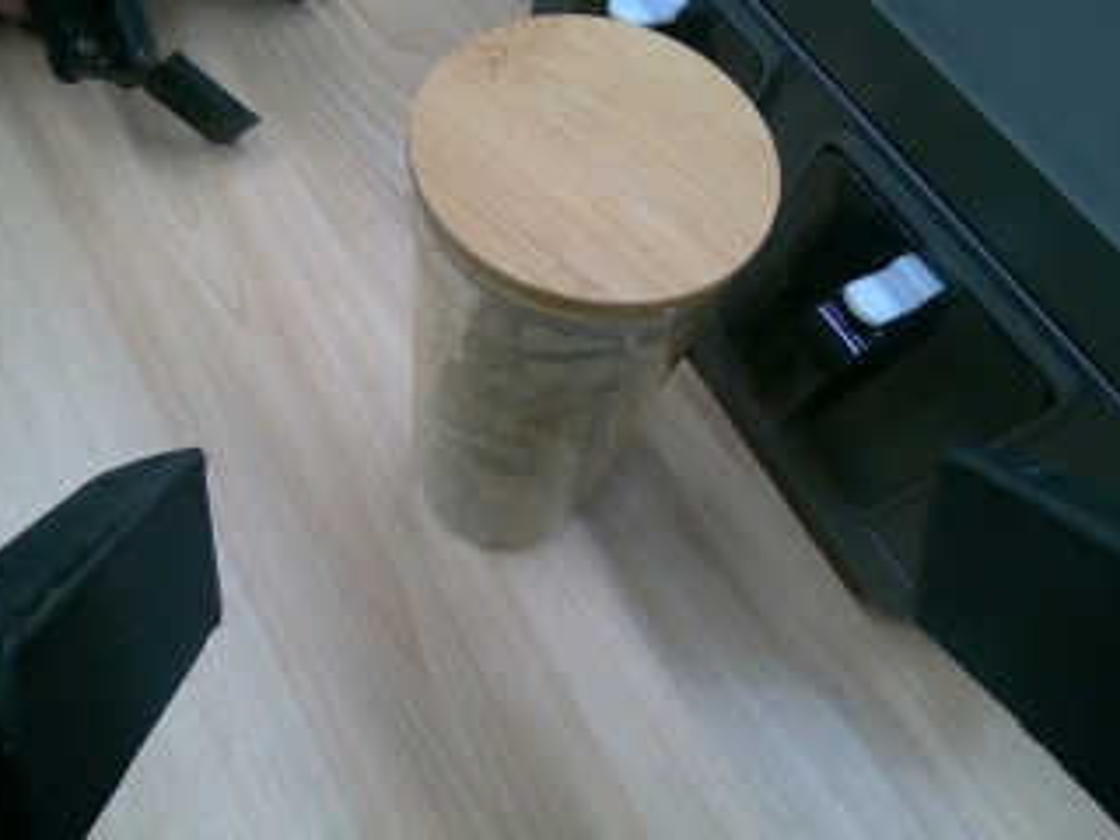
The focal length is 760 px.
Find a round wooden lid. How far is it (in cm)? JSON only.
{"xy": [589, 145], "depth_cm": 13.4}
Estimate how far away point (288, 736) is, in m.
0.232
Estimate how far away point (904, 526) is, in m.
0.222
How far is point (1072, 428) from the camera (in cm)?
16.8
